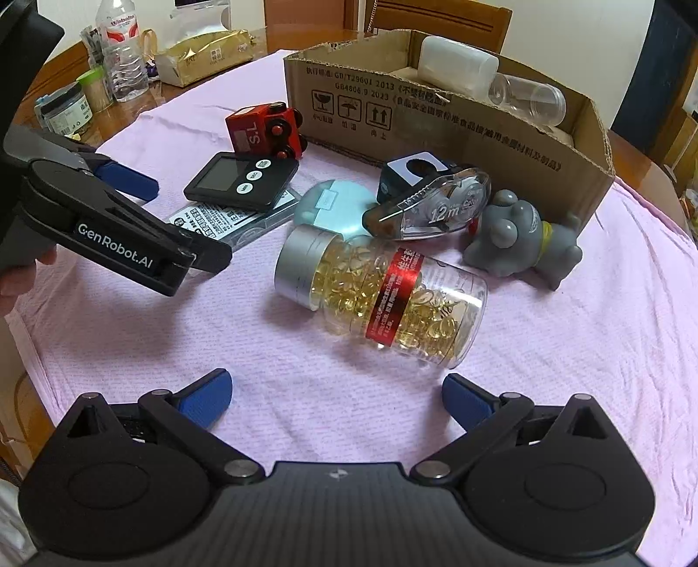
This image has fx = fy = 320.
From the viewpoint of this photo, the point at 296,359 is 154mm away.
In camera coordinates, the point at 233,139 has a depth of 205mm.
The point at 233,139 and the point at 296,359 sit about 163mm from each other.
The picture puts the point at 331,166 at a depth of 232mm.
